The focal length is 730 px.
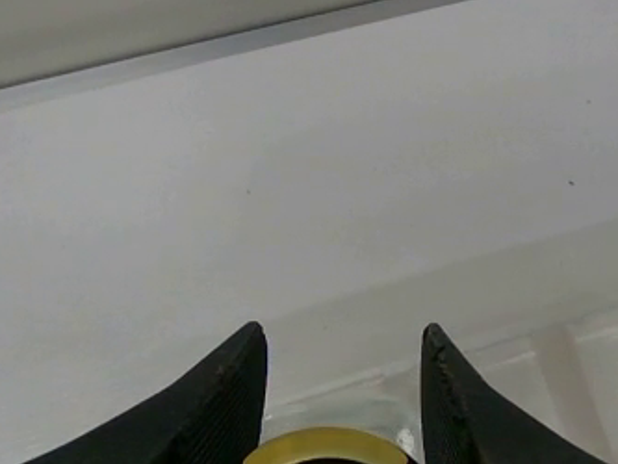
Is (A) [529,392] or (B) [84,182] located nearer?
(A) [529,392]

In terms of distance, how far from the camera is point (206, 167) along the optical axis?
502 millimetres

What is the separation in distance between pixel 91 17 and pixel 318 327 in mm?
248

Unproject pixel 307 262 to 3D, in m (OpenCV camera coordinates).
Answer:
(-0.001, 0.020, 0.481)

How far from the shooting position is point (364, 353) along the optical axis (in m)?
0.462

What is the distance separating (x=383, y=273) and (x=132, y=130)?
0.197 m

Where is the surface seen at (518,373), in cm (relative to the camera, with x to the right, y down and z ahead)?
(13.3, 9.0, 45.2)

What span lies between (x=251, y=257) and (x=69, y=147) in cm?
14.7

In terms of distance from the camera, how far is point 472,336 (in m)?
0.464

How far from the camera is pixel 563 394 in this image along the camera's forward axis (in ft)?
1.468

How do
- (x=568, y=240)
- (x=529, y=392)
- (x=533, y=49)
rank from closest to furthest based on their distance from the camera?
(x=529, y=392) < (x=568, y=240) < (x=533, y=49)

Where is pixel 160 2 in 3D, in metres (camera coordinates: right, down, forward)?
(-0.097, -0.151, 0.492)

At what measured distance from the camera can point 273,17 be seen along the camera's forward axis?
0.544 metres

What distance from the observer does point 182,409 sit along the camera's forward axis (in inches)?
3.90

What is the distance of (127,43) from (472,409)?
1.580 ft

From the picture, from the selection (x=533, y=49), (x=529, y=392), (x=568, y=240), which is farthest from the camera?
(x=533, y=49)

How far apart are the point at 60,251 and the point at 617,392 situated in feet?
1.214

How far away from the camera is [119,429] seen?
0.093m

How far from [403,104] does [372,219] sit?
0.292ft

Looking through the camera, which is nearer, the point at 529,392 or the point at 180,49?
the point at 529,392

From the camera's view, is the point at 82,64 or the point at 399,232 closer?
the point at 399,232

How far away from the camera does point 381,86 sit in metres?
0.519

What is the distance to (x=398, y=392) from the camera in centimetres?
44.9
